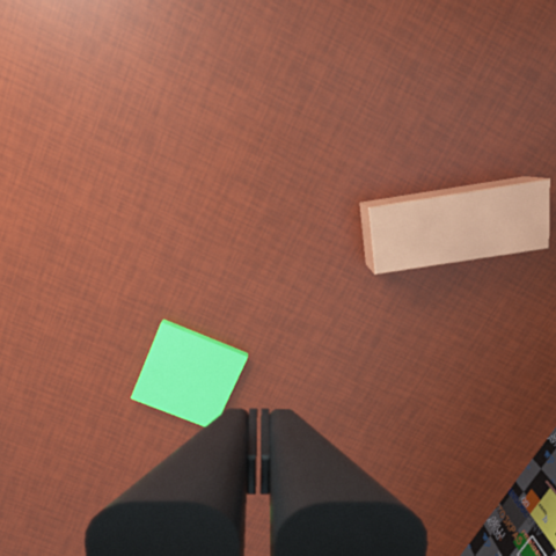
How far away does the tile at (189, 374) sit from the point where this was shot? 41.4 cm
how much further forward from the gripper tips to the surface at (251, 319) 28.5 cm
Estimate the gripper-frame move that brings the fingertips to the block at (456, 224). right: 15.3 cm, then up: 1.0 cm, then forward: 24.6 cm
Relative to my fingertips, how far to the side is the tile at (189, 374)? left: 6.8 cm
